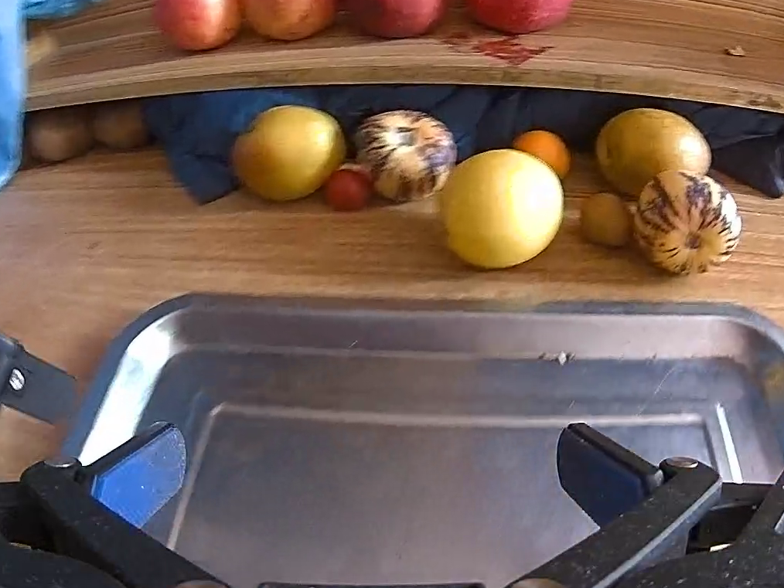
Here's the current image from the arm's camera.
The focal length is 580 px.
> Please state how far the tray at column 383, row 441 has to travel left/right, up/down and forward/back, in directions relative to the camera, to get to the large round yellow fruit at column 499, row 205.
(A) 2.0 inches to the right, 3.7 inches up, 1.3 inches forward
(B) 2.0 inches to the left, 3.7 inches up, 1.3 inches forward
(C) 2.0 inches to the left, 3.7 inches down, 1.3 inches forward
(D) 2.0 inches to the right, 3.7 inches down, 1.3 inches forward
(A) 2.0 inches to the right, 3.7 inches up, 1.3 inches forward
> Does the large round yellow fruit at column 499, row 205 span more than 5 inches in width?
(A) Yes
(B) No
(B) No
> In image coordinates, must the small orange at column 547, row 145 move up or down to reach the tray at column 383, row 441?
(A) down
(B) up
(A) down
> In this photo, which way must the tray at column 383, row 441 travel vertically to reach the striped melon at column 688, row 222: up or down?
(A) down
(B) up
(B) up
